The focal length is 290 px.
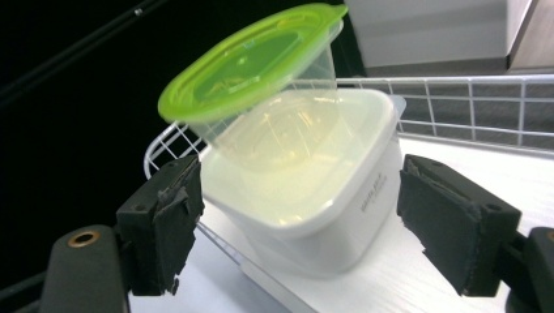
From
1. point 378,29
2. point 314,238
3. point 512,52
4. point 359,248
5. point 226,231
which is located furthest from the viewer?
point 378,29

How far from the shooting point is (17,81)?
2.724 feet

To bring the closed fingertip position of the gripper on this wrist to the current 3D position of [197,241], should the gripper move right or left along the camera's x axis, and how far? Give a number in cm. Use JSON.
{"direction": "left", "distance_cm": 16.3}

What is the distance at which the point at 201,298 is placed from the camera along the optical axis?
1.508 ft

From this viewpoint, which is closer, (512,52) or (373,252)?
(373,252)

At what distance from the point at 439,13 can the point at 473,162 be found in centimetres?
162.8

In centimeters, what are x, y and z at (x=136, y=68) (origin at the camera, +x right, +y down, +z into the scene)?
(-51.4, -32.3, 103.9)

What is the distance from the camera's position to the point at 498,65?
4.758ft

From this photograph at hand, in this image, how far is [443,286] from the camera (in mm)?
142

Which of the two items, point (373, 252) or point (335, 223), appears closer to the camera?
point (335, 223)

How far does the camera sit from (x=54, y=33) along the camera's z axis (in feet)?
2.838

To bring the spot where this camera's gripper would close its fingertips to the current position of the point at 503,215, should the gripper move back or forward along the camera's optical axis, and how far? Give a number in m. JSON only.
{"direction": "back", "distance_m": 0.050}

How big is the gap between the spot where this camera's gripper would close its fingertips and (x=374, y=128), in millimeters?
70

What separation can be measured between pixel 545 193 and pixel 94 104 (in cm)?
114.3

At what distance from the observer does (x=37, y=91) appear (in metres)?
0.861

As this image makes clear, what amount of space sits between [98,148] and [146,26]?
1.555 feet

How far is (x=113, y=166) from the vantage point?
1.056 m

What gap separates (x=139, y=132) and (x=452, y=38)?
1.613 m

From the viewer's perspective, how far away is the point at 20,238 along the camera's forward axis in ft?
2.989

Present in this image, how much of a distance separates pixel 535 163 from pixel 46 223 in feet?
4.056

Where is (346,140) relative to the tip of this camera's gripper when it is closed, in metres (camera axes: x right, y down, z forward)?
(0.032, -0.016, 0.054)

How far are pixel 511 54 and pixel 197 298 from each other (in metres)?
1.752

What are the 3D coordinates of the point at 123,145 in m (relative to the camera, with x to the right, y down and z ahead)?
(-0.577, -0.041, 1.067)

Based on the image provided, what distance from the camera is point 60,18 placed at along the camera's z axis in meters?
0.870

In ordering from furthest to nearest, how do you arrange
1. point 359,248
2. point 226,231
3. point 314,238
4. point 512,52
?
point 512,52 → point 226,231 → point 359,248 → point 314,238

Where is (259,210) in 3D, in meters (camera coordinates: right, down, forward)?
(-0.009, 0.029, 0.154)
